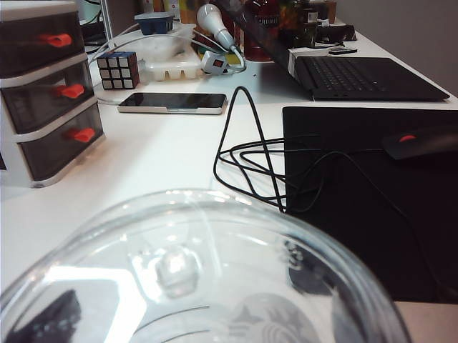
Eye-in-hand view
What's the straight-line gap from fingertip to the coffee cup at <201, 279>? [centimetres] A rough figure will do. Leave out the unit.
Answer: 12
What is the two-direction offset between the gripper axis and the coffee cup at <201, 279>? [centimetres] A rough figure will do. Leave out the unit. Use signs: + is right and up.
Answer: [-1, -8]
